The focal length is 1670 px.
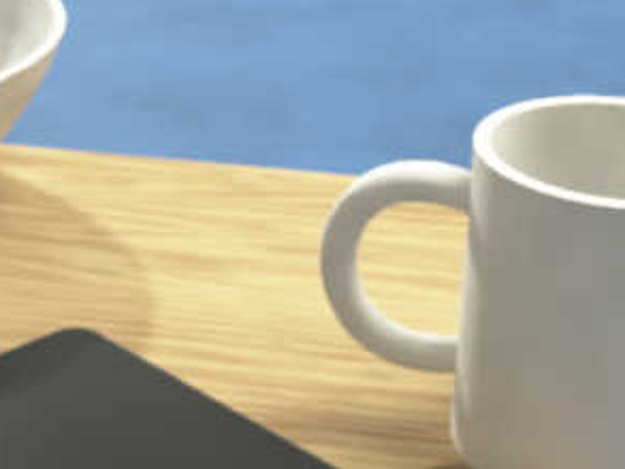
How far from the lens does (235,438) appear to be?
414 mm

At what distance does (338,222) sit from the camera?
41.8 cm

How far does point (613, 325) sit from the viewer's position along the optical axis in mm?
384

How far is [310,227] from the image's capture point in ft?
1.79

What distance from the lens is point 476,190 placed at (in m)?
0.40

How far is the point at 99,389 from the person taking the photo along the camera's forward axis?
17.03 inches

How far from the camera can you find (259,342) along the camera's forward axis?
1.560 feet

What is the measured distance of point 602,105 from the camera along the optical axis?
43.1cm
